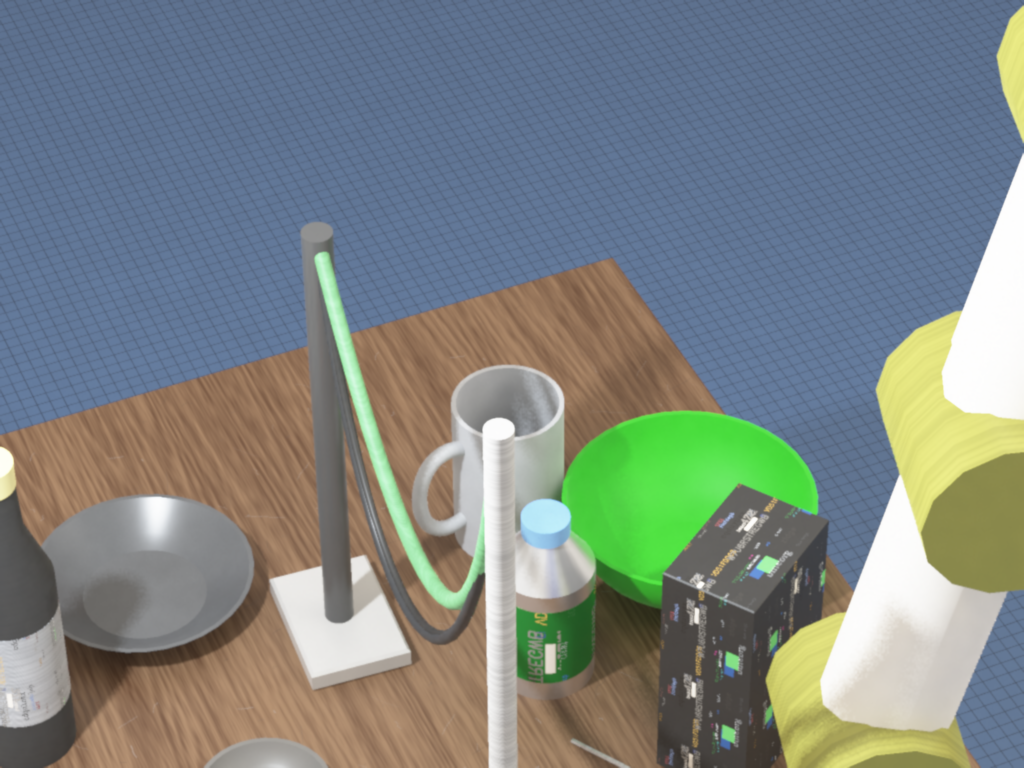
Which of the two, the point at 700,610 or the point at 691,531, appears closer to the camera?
the point at 700,610

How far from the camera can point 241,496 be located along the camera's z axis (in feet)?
7.454

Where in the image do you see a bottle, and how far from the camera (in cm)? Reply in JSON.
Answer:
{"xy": [553, 604], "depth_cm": 207.7}

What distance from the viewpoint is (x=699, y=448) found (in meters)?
2.254

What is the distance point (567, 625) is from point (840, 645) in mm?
278

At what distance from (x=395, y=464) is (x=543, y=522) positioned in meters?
0.250

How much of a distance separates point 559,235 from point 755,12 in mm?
442

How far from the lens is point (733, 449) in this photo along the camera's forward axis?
224.8 cm

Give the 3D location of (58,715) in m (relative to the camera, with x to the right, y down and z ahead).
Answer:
(-0.276, 0.202, 2.077)

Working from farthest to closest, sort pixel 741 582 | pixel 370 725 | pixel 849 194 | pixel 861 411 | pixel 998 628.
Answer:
pixel 849 194 > pixel 861 411 > pixel 998 628 > pixel 370 725 > pixel 741 582

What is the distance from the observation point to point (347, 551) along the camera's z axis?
212.6 cm

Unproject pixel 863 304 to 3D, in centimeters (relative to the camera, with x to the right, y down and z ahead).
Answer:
(34.9, -7.9, 338.4)

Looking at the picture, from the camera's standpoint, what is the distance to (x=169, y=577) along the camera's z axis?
7.251ft

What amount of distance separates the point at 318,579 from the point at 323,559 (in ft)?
0.213

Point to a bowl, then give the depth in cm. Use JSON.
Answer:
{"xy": [670, 489], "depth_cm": 225.5}

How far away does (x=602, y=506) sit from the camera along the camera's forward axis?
2233mm

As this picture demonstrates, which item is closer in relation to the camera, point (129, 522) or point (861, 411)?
point (129, 522)

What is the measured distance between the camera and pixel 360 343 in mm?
2386

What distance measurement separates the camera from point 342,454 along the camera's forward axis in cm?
207.1
